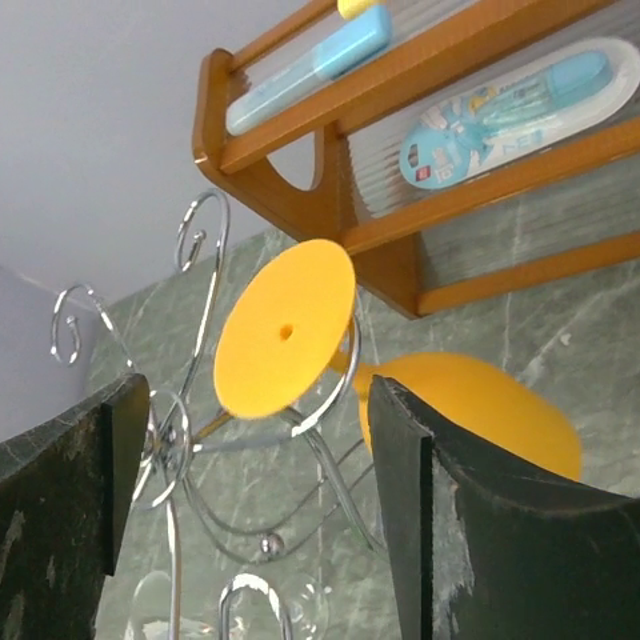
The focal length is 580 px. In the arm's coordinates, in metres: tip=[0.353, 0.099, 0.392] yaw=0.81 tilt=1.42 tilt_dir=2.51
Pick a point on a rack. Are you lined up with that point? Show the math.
Rack: pixel (491, 30)
Where the gripper would land if it went straight down: (625, 543)
Error right in the image ≈ 0.060 m, after correcting for the viewing angle (in raw pixels, the point is left of the landing spot)
Error up in the image ≈ 0.195 m
Image right, in the arm's axes = (cos(yaw), sin(yaw)) = (cos(0.81), sin(0.81)) = (0.689, 0.724)
Image up, in the arm's axes = (-sin(yaw), cos(yaw)) = (-0.724, 0.689)
Move = error right × image right + error up × image up = 0.060 × (0.689, 0.724) + 0.195 × (-0.724, 0.689) = (-0.100, 0.178) m
New position = tip + move = (0.353, 0.099) + (-0.100, 0.178) = (0.253, 0.277) m
Length of the move = √((-0.100)² + 0.178²) = 0.204 m
Lined up (within 0.02 m)? 0.204 ≥ 0.02, so no
